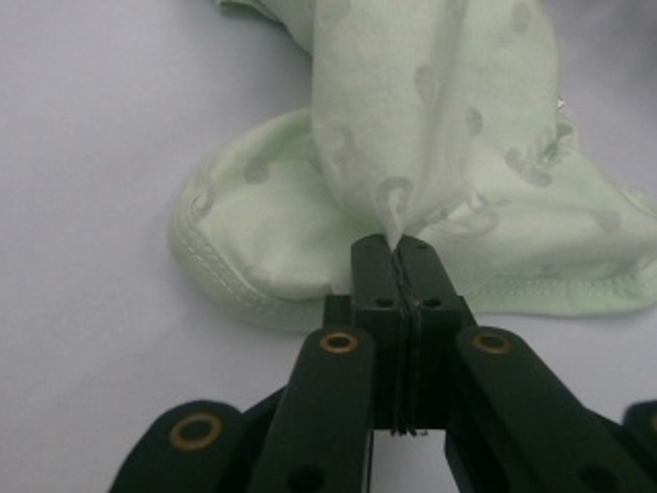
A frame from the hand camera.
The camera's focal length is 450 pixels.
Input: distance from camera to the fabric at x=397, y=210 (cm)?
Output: I'd estimate 10 centimetres.
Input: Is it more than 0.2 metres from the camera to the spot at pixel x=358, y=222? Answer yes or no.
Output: no
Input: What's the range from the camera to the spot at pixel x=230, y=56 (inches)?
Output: The depth is 6 inches.
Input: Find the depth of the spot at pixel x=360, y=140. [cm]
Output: Its depth is about 10 centimetres.
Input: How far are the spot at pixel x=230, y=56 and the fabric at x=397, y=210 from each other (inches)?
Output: The distance is about 4 inches.
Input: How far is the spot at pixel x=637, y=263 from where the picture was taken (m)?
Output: It's about 0.12 metres away.
